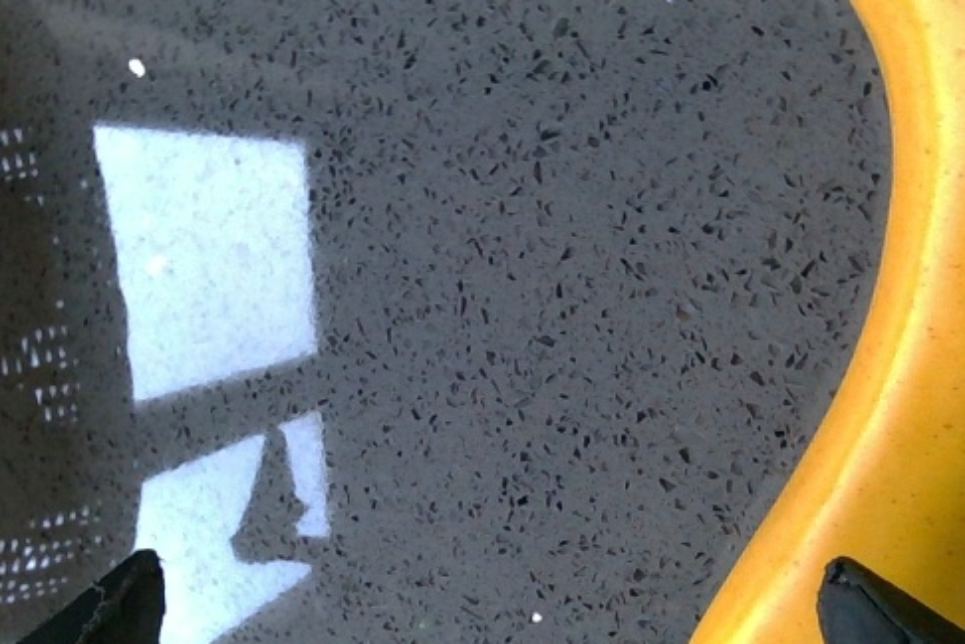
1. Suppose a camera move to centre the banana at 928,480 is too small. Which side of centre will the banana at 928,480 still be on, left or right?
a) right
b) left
a
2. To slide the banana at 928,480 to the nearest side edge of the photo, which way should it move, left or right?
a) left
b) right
b
